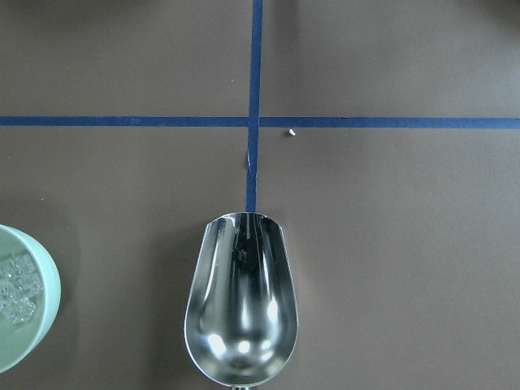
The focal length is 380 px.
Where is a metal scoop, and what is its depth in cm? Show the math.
Position in the image: (240, 321)
Endpoints: (188, 301), (295, 301)
Apparent size = 295 - 188 = 107 px
Physical size ≈ 9.3 cm
Distance from the camera = focal length * physical size / apparent size = 380 * 9.3 / 107 = 33.0 cm
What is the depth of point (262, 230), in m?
0.351
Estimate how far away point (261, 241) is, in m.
0.348
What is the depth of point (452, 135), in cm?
35.3
